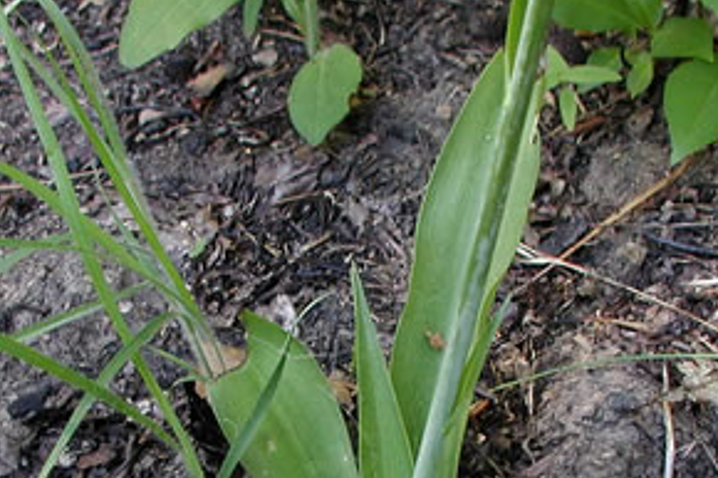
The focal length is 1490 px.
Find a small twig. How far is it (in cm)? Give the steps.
Pixel: (630, 206)
Opposite edges: (558, 258), (694, 159)
Span in the image = sqrt((694 - 558)^2 + (258 - 159)^2) = 168 px
Actual span ≈ 6.3 cm
Distance = focal length * actual span / span in the image = 1490 * 6.3 / 168 = 55.9 cm
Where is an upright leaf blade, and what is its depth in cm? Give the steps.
Pixel: (456, 239)
Opposite edges: (407, 427), (501, 55)
Span in the image = sqrt((501 - 407)^2 + (427 - 55)^2) = 384 px
Actual span ≈ 11.8 cm
Distance = focal length * actual span / span in the image = 1490 * 11.8 / 384 = 45.8 cm
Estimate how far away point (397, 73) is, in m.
0.600
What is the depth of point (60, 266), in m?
0.550
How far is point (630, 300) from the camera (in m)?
0.526
